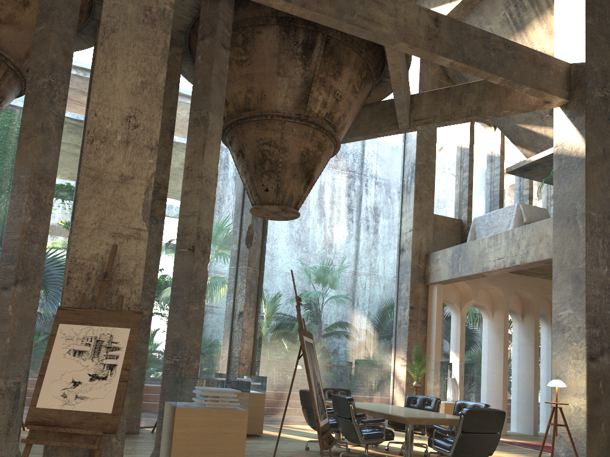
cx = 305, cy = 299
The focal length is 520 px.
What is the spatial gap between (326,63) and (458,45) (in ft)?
6.31

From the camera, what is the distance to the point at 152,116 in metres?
4.87

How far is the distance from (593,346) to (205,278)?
5611mm

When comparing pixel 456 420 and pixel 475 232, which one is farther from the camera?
pixel 475 232

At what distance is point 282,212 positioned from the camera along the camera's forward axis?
8416mm

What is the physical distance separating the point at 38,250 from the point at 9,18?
3.15 meters

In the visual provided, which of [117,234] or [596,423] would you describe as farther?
[596,423]

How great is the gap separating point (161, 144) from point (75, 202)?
163 cm

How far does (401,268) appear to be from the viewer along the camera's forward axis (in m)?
12.4

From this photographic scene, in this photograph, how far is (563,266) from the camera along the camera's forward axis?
8076mm

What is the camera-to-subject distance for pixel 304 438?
9.06 meters

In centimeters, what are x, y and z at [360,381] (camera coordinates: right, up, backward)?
(519, -764, -4876)

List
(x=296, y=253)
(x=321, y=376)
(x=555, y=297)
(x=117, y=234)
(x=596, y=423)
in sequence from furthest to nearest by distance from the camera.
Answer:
(x=296, y=253), (x=321, y=376), (x=555, y=297), (x=596, y=423), (x=117, y=234)

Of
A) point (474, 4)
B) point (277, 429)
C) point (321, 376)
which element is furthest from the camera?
point (321, 376)

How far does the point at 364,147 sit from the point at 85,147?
54.1 metres

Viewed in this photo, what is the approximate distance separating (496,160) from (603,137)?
210 inches

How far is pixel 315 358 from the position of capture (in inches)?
201

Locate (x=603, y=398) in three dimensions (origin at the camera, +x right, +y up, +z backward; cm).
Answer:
(432, -144, -757)

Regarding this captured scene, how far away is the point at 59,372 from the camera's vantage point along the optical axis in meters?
3.97

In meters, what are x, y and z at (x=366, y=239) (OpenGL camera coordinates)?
(6.55, 6.41, -56.16)

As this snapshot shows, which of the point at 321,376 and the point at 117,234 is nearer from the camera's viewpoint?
the point at 117,234

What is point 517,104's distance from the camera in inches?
342

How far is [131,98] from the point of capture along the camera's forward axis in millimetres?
4814
